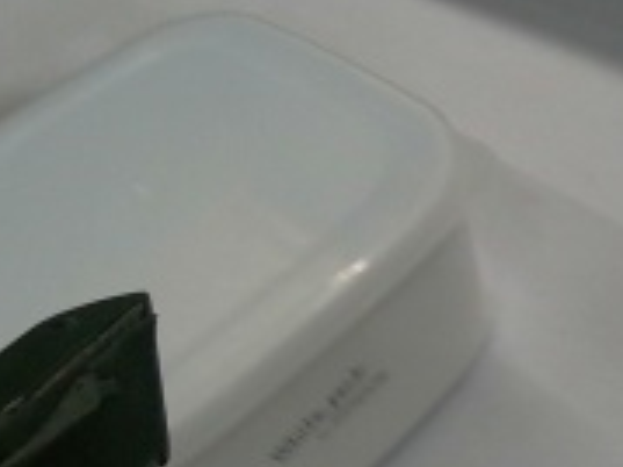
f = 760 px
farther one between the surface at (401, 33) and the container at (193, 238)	the surface at (401, 33)
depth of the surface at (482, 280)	20 cm
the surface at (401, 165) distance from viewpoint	16 cm
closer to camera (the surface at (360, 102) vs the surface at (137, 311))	the surface at (137, 311)
